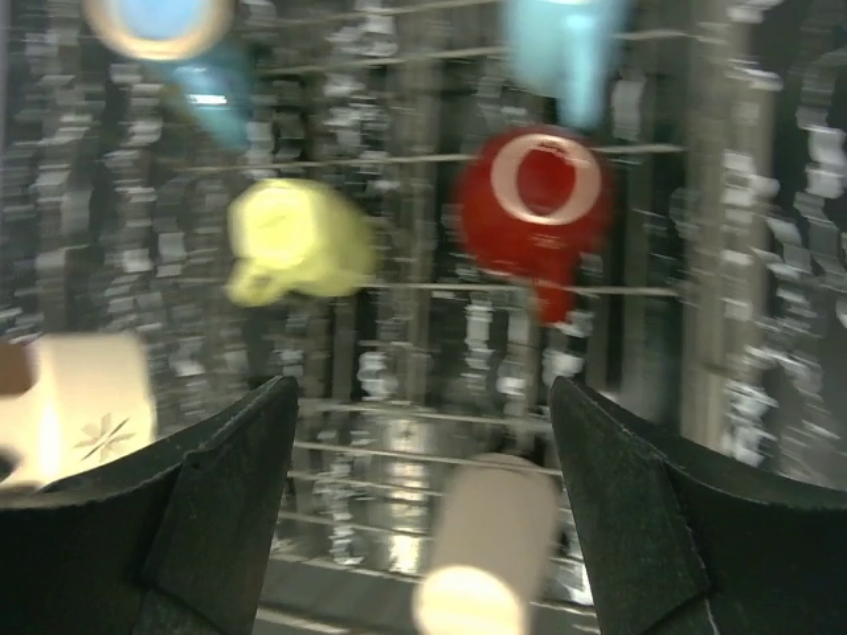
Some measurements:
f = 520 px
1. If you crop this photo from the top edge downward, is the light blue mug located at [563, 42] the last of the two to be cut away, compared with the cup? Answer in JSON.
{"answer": "no"}
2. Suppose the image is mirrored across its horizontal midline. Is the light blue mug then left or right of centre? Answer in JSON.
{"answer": "right"}
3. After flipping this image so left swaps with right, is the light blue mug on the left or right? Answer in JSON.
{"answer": "left"}
